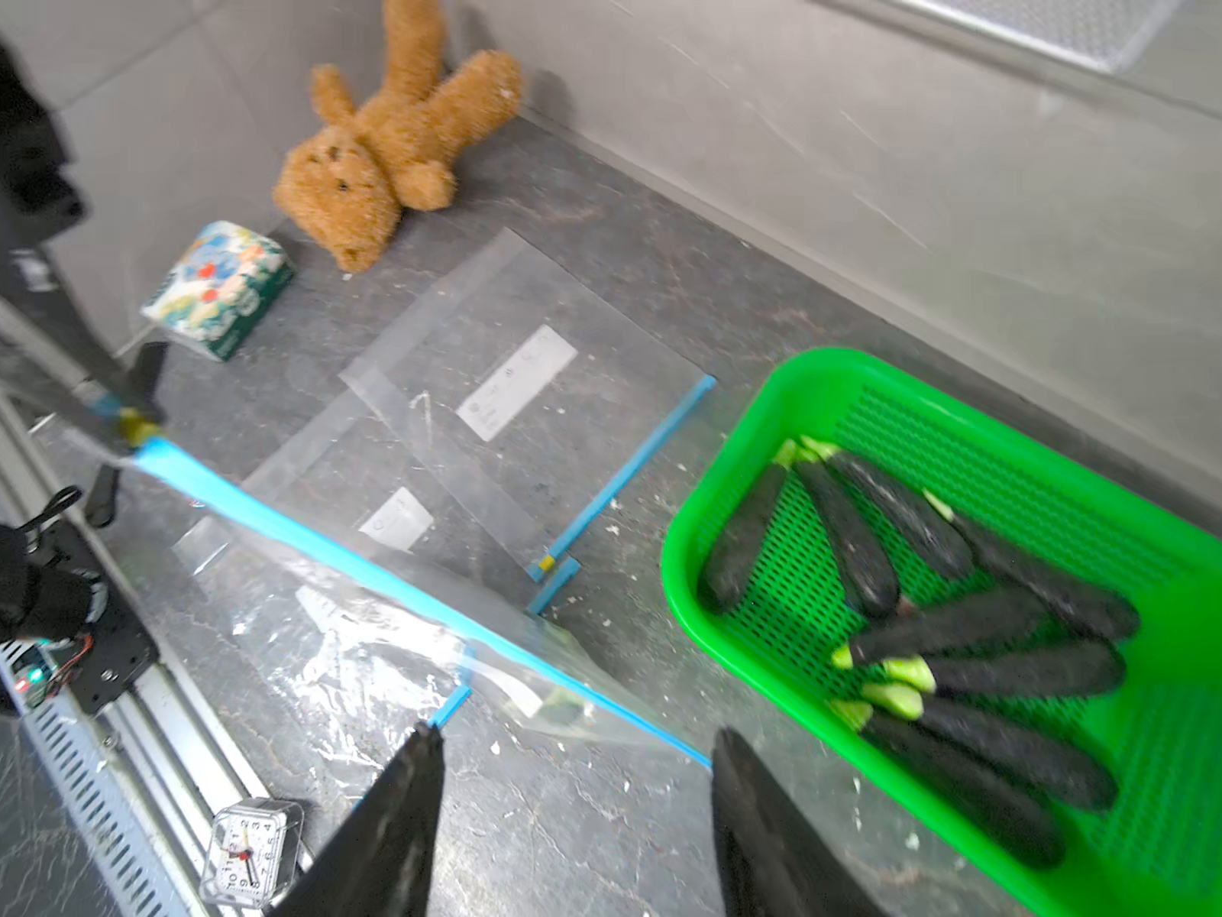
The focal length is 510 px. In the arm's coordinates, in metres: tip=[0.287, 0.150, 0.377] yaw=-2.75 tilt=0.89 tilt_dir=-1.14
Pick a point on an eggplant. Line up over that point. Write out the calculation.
Eggplant: pixel (1039, 759)
Spot straight below the gripper: (609, 721)
Error right in the image ≈ 0.302 m
Error up in the image ≈ -0.020 m
Image right, in the arm's axes = (cos(yaw), sin(yaw)) = (cos(-2.75), sin(-2.75)) = (-0.924, -0.382)
Image up, in the arm's axes = (-sin(yaw), cos(yaw)) = (0.382, -0.924)
Move = error right * image right + error up * image up = 0.302 * (-0.924, -0.382) + (-0.020) * (0.382, -0.924) = (-0.287, -0.097) m
Target = tip + move = (0.287, 0.150) + (-0.287, -0.097) = (0.000, 0.053) m
Length of the move = sqrt((-0.287)^2 + (-0.097)^2) = 0.303 m
Lined up before moving (within 0.02 m)? 0.303 >= 0.02, so no
